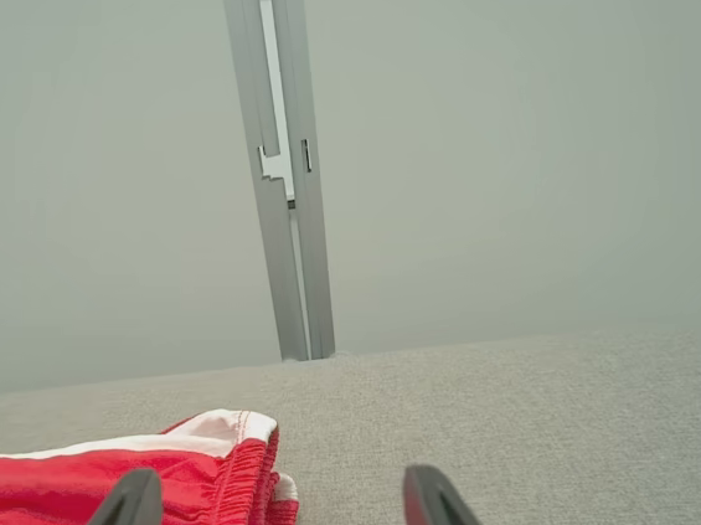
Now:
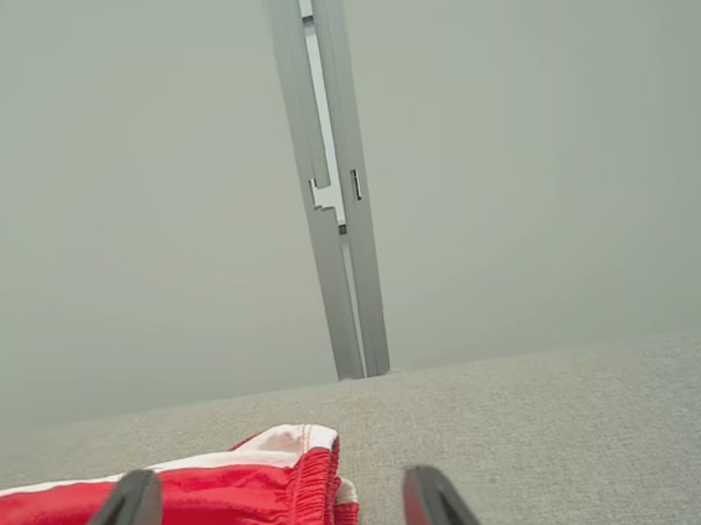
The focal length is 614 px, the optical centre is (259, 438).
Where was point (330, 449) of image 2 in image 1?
[266, 441]
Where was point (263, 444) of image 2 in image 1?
[196, 430]
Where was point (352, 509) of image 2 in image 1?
[291, 507]
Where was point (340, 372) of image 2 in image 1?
[283, 352]
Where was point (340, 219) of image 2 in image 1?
[289, 192]
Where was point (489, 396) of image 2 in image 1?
[430, 386]
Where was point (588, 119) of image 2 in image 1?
[545, 104]
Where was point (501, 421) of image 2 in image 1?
[441, 414]
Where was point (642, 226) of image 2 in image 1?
[590, 218]
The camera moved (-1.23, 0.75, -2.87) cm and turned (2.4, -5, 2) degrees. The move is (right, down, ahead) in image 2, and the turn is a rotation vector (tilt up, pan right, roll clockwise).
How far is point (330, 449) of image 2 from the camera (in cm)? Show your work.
In image 1: (266, 441)
Lens distortion: small
With the camera's turn undone = (266, 441) rotated by (-2.4, 5, -2) degrees = (320, 466)
Shift in y = 466 - 449 = 17 px
Pixels from centre = 466 - 438 = 28 px
Depth = (focal length * move down - pixels from centre * move ahead) / shift = (614 * 0.75 - 28 * (-2.87)) / 17 = (460.5 - (-80.36)) / 17 = 540.86 / 17 = 31.8 cm
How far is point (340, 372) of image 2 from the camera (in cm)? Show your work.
In image 1: (283, 352)
Lens distortion: small
With the camera's turn undone = (283, 352) rotated by (-2.4, 5, -2) degrees = (334, 376)
Shift in x = 334 - 340 = -6 px, too small to triangulate
Depth: about 85.6 cm
